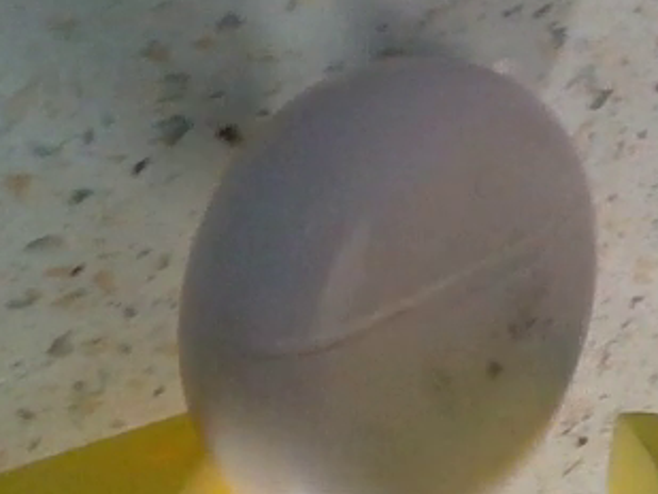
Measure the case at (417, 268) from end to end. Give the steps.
Real size ≈ 4.3 cm
Edge pixels: (219, 467), (559, 126)
Size in pixels = √((559 - 219)² + (467 - 126)²) = 482 px
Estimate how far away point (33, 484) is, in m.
0.069
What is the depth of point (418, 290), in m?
0.068
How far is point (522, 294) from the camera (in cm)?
7.6
